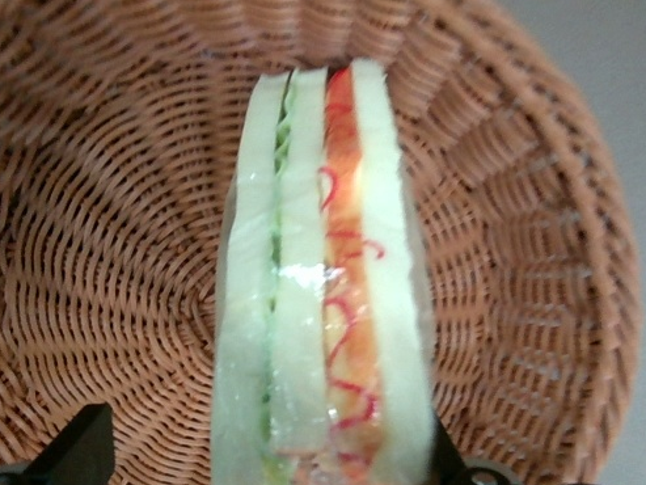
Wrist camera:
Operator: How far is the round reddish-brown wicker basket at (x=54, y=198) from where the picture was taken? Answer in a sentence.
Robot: Measured from the camera, the round reddish-brown wicker basket at (x=54, y=198) is 212 mm away.
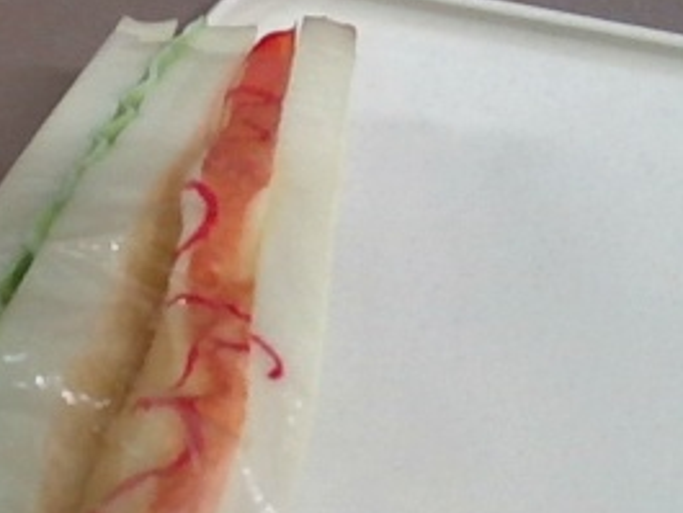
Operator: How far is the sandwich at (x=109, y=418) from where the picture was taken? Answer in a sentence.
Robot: Measured from the camera, the sandwich at (x=109, y=418) is 133 mm away.
